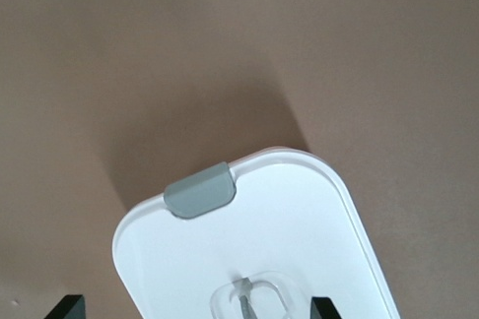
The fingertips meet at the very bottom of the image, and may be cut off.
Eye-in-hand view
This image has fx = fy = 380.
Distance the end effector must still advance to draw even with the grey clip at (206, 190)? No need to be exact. 17 cm.
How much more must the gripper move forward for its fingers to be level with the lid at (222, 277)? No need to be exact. 19 cm.
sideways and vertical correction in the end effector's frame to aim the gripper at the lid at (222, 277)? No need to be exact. 1 cm right, then 5 cm down.
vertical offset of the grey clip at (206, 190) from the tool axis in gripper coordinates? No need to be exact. 3 cm up.
